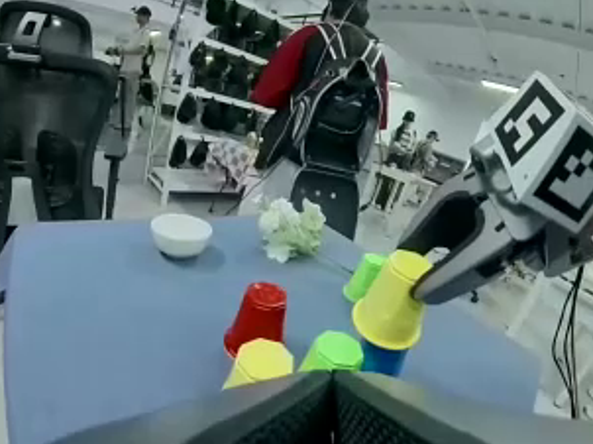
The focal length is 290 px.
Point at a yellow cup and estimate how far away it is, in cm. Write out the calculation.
Location: (385, 317)
Endpoints: (383, 346), (397, 251)
Span in pixels = sqrt((397 - 383)**2 + (346 - 251)**2) = 96 px
Physical span ~ 9.0 cm
Distance from the camera = focal length * physical span / span in pixels = 290 * 9.0 / 96 = 27.2 cm
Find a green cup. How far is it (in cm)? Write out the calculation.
Location: (332, 352)
Endpoints: (309, 350), (362, 350)
Span in pixels = 362 - 309 = 53 px
Physical span ~ 5.1 cm
Distance from the camera = focal length * physical span / span in pixels = 290 * 5.1 / 53 = 27.9 cm
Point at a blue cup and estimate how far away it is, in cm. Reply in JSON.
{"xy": [377, 358], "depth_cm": 27.2}
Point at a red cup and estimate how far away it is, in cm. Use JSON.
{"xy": [260, 321], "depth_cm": 30.4}
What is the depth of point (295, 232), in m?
0.56
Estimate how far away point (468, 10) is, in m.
2.83
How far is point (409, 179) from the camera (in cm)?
350.1
